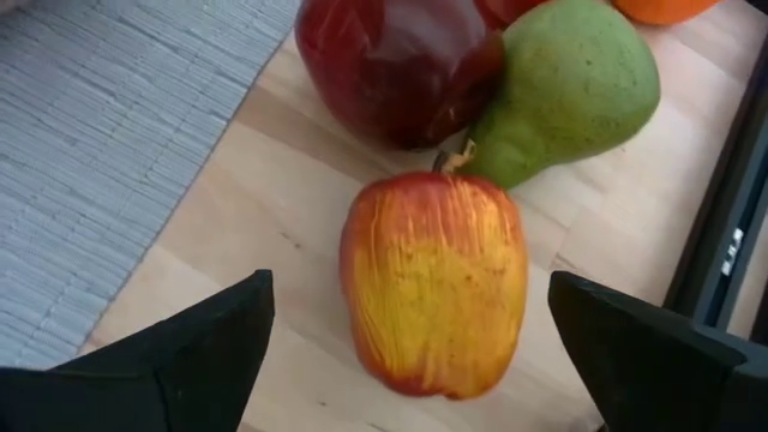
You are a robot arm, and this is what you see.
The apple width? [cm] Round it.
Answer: 7
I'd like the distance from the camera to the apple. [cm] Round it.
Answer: 13
